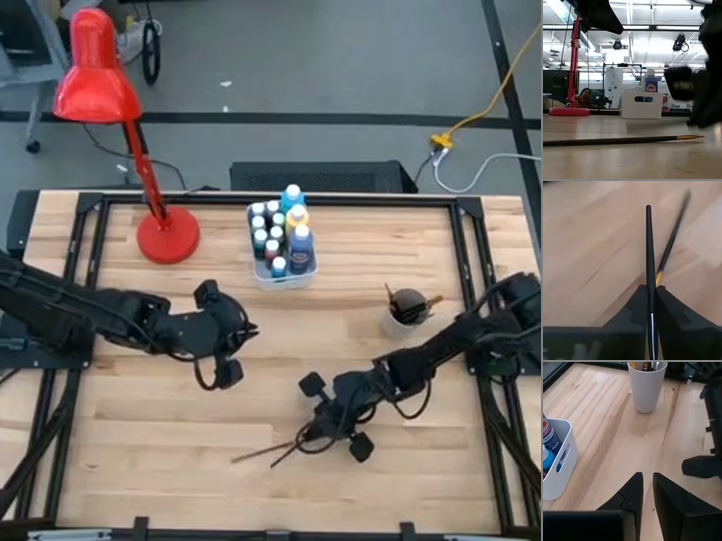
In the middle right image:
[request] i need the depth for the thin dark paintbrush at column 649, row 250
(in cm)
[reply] about 12.6 centimetres
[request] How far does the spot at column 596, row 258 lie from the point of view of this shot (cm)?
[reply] about 13.2 centimetres
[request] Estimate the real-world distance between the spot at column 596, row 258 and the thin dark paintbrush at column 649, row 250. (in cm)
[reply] about 4.3 centimetres
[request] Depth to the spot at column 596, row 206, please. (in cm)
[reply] about 16.7 centimetres
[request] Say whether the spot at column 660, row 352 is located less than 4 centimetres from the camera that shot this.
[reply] nope
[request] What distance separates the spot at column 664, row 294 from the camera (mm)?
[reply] about 90 millimetres
